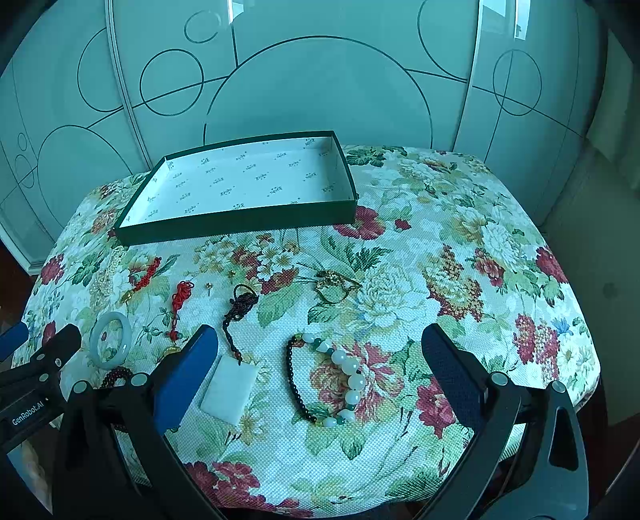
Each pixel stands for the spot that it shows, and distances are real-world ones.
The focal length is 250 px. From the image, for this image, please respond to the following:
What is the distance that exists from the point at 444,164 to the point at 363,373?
0.398m

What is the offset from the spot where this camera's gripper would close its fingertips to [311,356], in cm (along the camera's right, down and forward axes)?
(-0.8, 4.4, 6.2)

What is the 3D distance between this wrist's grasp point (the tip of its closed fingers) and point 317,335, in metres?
0.080

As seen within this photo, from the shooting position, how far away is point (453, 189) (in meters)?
0.343

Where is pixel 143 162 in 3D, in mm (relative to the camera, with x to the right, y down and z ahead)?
(-423, -228, 445)

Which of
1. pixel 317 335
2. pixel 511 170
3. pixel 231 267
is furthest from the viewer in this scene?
pixel 511 170

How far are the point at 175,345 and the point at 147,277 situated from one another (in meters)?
0.099

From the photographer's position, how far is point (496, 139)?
0.477m

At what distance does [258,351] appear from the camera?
0.194 metres

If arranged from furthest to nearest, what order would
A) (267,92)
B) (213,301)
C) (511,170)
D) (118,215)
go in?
1. (511,170)
2. (267,92)
3. (118,215)
4. (213,301)

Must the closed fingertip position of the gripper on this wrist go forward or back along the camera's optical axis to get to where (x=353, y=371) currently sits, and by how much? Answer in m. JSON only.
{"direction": "forward", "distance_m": 0.045}

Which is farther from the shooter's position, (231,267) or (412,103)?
(412,103)

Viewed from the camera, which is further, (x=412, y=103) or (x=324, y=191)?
(x=412, y=103)

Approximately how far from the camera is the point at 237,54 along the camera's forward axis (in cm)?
30.8

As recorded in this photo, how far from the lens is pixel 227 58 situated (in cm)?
31.1

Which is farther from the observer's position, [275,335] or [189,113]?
[189,113]

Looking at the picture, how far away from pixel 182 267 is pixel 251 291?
0.101 meters

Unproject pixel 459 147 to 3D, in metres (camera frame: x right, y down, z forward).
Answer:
(0.334, -0.265, 0.479)

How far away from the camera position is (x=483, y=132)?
1.509ft

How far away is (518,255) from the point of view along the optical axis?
25.7cm

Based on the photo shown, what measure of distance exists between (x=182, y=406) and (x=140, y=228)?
276mm

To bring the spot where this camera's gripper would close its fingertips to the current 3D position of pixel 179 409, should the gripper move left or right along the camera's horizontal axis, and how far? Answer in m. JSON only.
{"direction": "left", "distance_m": 0.051}

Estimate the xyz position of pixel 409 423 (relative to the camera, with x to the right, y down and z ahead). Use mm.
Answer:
(69, 128, 151)

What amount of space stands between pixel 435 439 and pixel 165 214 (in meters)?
0.420

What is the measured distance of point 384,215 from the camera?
30.0 cm

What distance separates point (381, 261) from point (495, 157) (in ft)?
1.900

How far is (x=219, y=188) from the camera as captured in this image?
34.6cm
